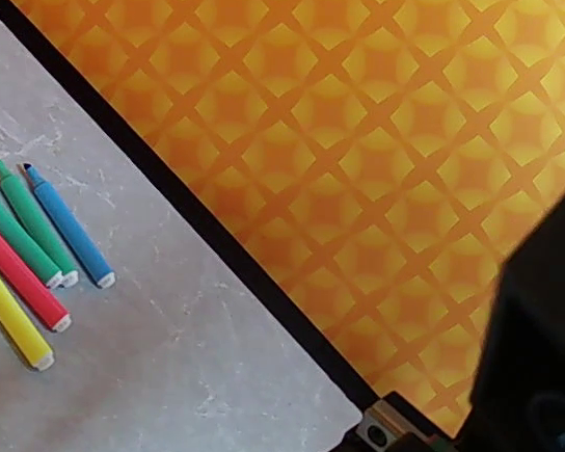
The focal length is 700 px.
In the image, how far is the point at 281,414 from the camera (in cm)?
60.1

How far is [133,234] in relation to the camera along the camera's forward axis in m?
0.610

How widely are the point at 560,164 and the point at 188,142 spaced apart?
411 millimetres

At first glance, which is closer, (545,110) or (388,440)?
(388,440)

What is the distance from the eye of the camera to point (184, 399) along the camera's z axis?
0.506 metres

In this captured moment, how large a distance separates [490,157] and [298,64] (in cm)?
22.6

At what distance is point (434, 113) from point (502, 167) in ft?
0.302

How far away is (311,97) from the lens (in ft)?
2.424

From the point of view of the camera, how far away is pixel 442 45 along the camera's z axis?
2.288 feet

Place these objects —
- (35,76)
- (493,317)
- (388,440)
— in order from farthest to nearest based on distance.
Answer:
(35,76) → (388,440) → (493,317)

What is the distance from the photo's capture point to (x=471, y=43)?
0.691 metres

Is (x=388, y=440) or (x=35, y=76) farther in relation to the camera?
(x=35, y=76)

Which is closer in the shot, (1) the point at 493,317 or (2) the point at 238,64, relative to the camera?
(1) the point at 493,317

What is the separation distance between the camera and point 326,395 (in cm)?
69.4

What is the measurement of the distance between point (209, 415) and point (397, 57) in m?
0.413

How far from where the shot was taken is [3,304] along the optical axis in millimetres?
404

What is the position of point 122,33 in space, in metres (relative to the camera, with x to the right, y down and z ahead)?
(-0.177, -0.220, 0.758)

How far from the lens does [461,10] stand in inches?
26.92

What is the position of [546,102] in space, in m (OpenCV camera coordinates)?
(0.282, -0.132, 0.691)

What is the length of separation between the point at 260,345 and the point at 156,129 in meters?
0.285

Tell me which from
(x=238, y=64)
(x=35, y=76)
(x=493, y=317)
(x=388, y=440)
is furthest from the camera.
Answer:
(x=238, y=64)

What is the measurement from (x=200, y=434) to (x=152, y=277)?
150 mm

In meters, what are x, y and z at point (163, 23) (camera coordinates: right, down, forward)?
(-0.127, -0.226, 0.747)
